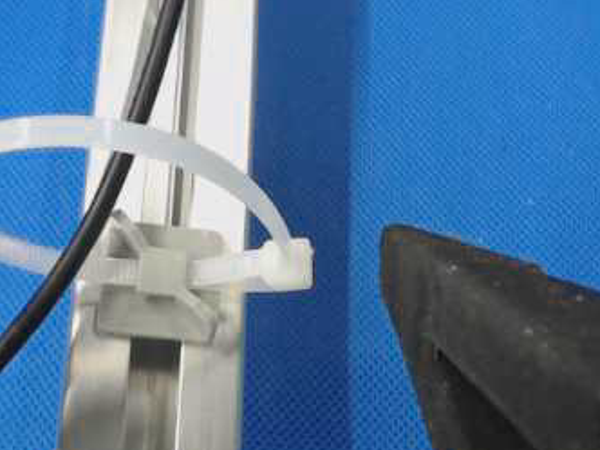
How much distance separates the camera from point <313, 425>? 8.7 inches
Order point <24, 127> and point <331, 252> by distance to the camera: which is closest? point <24, 127>
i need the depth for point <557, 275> 9.5 inches
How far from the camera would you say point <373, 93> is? 10.1 inches
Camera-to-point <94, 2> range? 10.2 inches
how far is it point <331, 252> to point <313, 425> 1.4 inches
